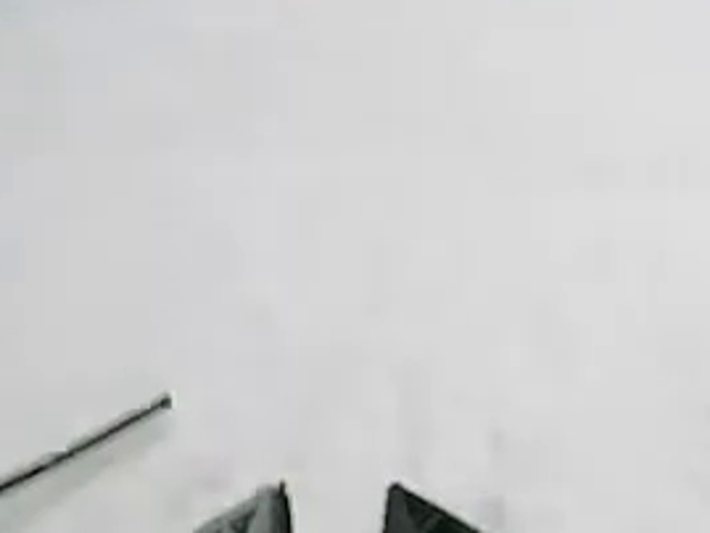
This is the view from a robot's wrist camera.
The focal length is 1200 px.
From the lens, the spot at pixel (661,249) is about 386 millimeters away.
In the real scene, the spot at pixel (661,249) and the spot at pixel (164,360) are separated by 162 millimeters, point to point.
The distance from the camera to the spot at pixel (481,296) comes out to 367 millimeters.
